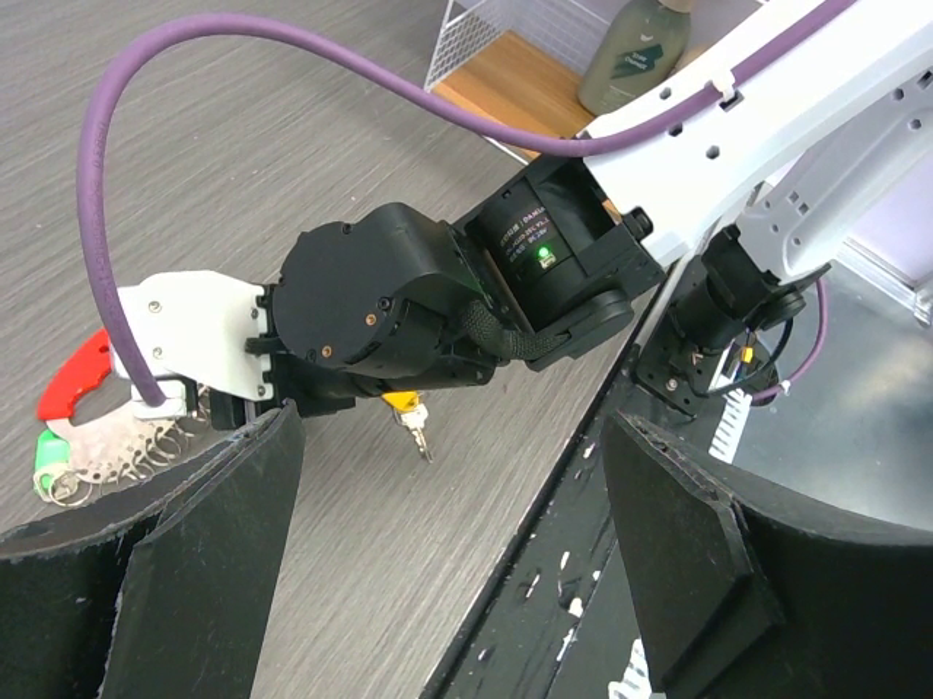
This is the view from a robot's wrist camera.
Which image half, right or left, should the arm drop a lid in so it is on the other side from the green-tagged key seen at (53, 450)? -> right
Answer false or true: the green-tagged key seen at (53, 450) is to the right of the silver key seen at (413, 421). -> false
